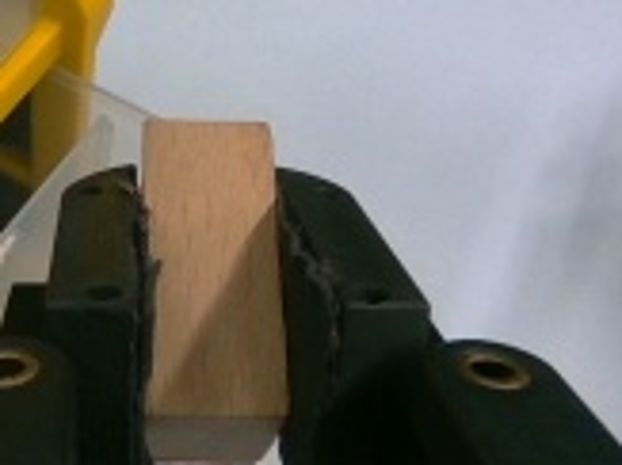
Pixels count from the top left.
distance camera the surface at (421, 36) Roughly 42.1 cm.
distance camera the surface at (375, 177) Roughly 36.0 cm.
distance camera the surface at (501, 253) Roughly 35.4 cm.
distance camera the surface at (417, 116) Roughly 38.7 cm.
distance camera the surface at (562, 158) Roughly 39.5 cm.
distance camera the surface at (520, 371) Roughly 7.6 cm.
